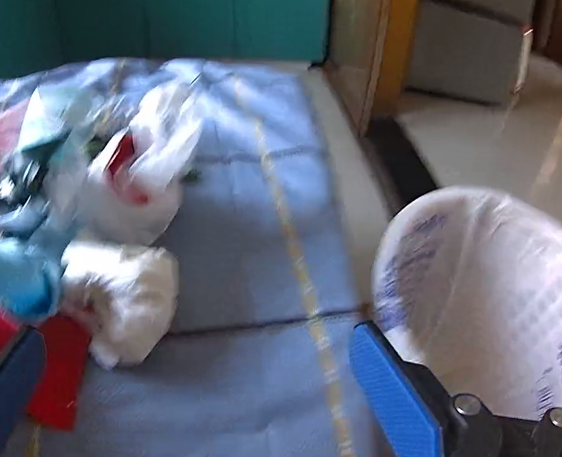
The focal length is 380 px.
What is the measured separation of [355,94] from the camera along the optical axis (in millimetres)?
1383

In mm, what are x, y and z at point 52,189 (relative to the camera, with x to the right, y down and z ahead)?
(-109, -19, 160)

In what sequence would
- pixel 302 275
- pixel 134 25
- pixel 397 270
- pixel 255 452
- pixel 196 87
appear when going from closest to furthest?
1. pixel 255 452
2. pixel 302 275
3. pixel 397 270
4. pixel 196 87
5. pixel 134 25

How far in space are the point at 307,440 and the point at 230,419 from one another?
4.1cm

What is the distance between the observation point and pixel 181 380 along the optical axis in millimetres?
187

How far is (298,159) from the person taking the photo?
1.117 feet

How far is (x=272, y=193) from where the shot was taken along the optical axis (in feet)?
0.997

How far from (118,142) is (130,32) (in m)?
1.680

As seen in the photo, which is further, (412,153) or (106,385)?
(412,153)

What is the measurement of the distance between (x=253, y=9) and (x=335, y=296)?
1.670 meters

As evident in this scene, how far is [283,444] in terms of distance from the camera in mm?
170

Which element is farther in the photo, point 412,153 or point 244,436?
point 412,153

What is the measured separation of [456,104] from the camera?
1750 mm

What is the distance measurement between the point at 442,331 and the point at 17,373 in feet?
1.547

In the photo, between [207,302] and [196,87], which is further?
[196,87]

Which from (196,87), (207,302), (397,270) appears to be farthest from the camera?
(196,87)

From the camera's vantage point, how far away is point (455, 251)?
15.21 inches

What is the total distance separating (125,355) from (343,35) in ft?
5.269

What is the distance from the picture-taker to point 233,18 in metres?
1.567

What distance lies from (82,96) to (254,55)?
162.8 centimetres

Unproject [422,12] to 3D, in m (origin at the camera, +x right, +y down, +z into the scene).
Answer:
(0.682, -0.931, 1.433)

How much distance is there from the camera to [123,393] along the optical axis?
0.571 ft

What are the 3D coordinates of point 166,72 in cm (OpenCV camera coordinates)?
(-14.4, -20.6, 45.8)
